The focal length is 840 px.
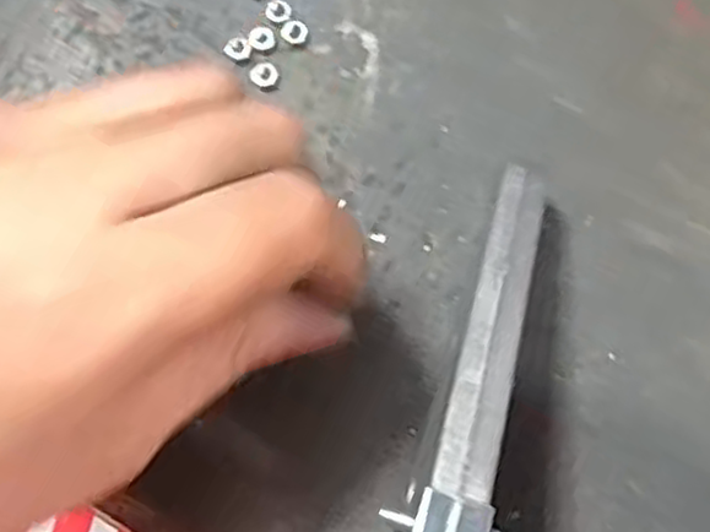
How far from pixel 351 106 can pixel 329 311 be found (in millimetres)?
80

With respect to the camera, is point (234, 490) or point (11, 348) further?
point (234, 490)

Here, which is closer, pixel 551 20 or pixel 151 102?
pixel 151 102

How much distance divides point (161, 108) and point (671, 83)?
152 millimetres

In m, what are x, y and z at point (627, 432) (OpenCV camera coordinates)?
(0.070, 0.042, 0.218)

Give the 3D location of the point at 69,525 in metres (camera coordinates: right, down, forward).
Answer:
(-0.138, 0.125, 0.424)

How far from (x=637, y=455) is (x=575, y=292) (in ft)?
0.144

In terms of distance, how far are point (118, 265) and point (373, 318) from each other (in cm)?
10.4

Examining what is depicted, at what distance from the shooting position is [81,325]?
4.96 inches

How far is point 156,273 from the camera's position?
5.21 inches

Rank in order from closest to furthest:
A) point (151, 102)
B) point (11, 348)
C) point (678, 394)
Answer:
point (11, 348)
point (151, 102)
point (678, 394)

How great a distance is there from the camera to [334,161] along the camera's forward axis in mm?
234

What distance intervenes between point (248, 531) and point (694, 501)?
112mm

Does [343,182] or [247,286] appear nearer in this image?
[247,286]

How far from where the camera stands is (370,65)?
0.787 feet

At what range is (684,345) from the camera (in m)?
0.222

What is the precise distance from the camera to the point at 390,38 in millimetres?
240

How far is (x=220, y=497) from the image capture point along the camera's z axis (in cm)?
22.0

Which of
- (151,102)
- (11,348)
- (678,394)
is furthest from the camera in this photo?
(678,394)

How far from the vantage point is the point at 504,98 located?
235 mm

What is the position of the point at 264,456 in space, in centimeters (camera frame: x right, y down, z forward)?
(-2.3, 4.9, 22.2)

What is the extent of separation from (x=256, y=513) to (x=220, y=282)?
0.101 metres

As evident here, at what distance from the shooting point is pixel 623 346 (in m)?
0.223
